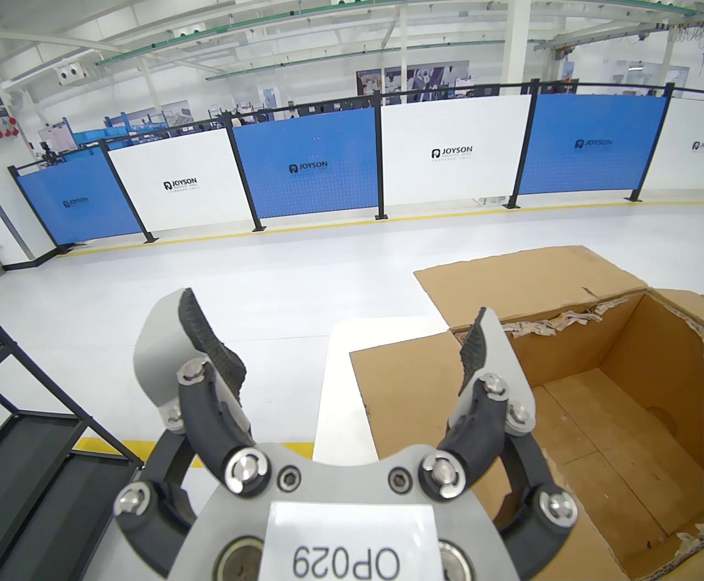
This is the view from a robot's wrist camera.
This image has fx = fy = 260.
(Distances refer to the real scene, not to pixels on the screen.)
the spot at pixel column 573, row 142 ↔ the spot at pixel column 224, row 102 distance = 914.9 cm
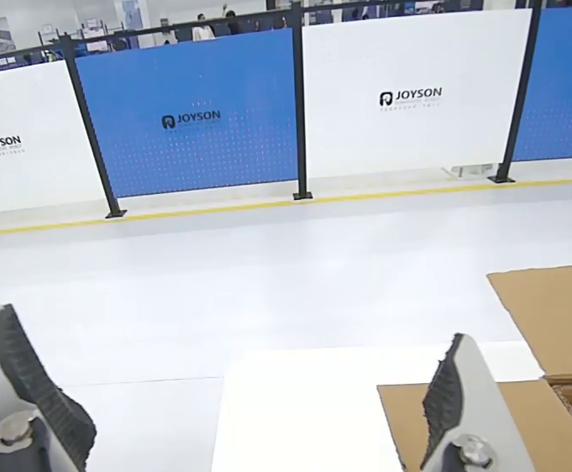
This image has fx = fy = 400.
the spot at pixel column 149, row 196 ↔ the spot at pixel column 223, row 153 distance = 74.3 cm
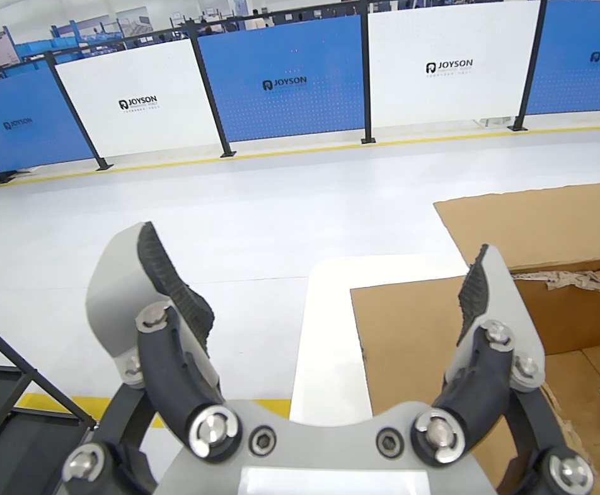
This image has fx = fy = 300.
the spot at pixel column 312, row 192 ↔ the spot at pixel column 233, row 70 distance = 138.2 cm
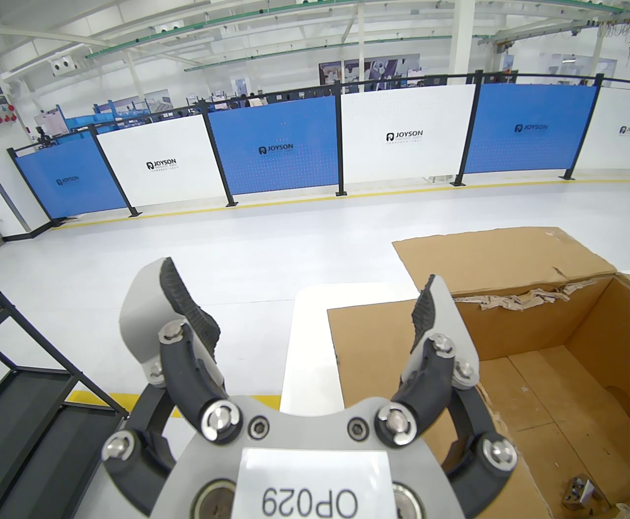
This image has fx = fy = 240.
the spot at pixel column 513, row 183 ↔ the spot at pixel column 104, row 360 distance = 438.3 cm
